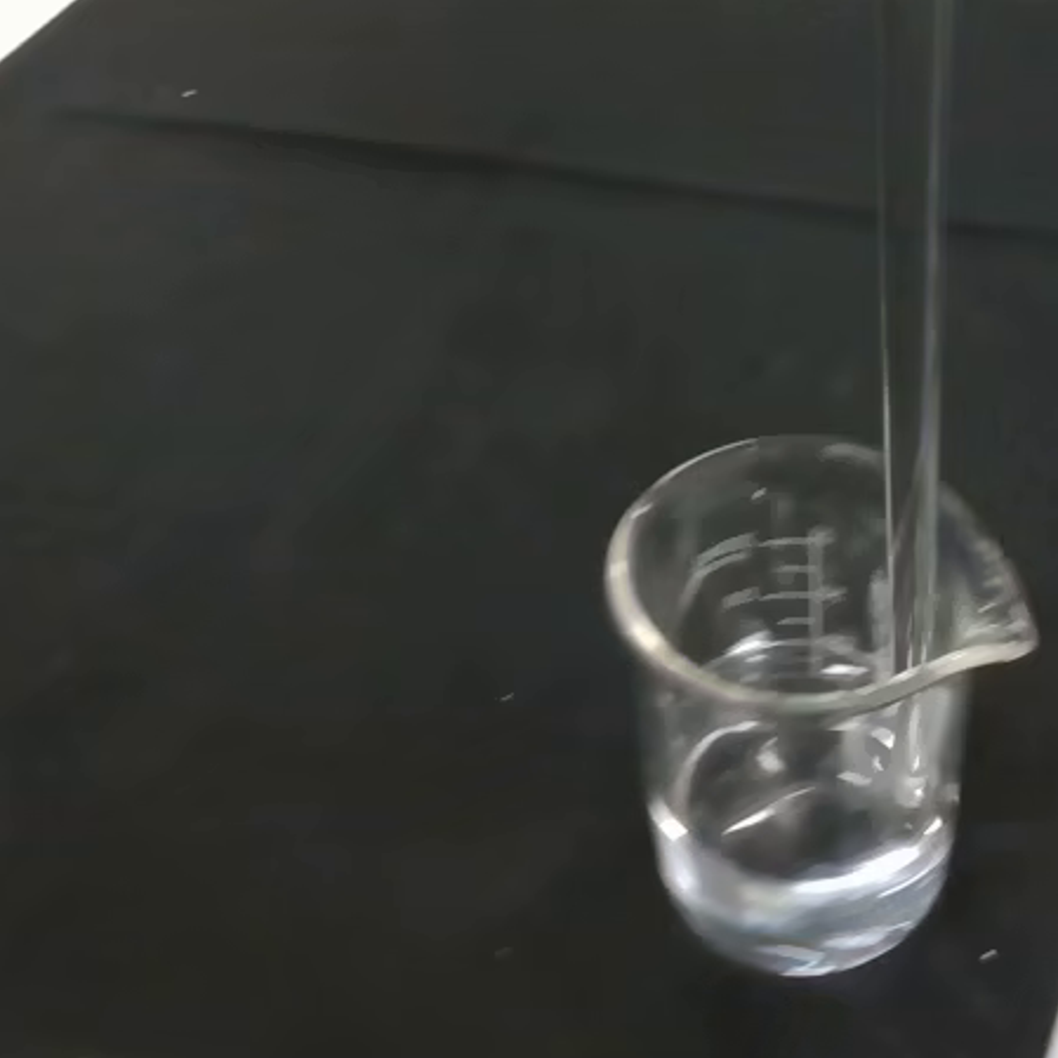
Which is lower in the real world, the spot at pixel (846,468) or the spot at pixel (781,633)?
the spot at pixel (781,633)
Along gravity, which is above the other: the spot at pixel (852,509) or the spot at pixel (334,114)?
the spot at pixel (852,509)
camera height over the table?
11.3 in
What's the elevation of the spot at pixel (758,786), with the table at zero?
2.6 in
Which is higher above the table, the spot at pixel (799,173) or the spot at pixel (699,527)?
the spot at pixel (699,527)
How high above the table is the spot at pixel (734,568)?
2.6 in
